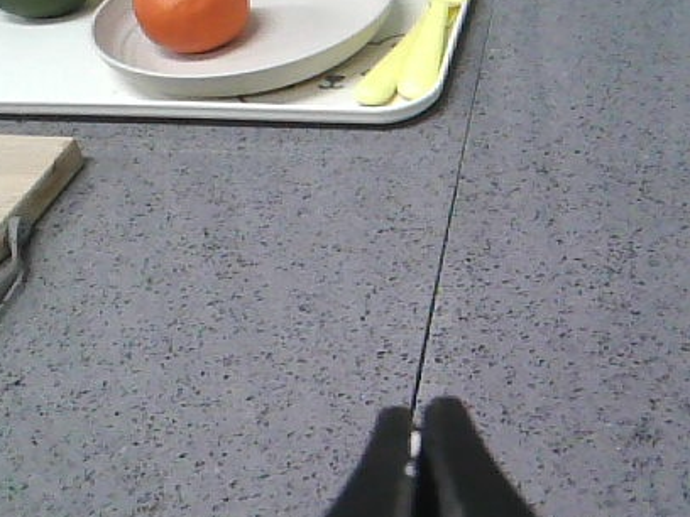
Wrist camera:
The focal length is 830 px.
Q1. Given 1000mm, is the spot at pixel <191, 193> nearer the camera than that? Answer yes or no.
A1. Yes.

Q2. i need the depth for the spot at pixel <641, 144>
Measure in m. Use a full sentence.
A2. Seen from the camera, the spot at pixel <641, 144> lies at a depth of 0.423m.

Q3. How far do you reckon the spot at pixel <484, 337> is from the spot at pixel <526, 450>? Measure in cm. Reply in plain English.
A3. Straight-line distance, the spot at pixel <484, 337> to the spot at pixel <526, 450>: 5.7cm.

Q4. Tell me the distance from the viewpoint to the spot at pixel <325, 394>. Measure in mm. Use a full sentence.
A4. Seen from the camera, the spot at pixel <325, 394> lies at a depth of 330mm.

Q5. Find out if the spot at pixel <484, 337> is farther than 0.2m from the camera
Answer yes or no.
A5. Yes.

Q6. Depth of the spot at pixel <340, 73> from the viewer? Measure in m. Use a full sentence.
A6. The distance from the camera to the spot at pixel <340, 73> is 0.516m.

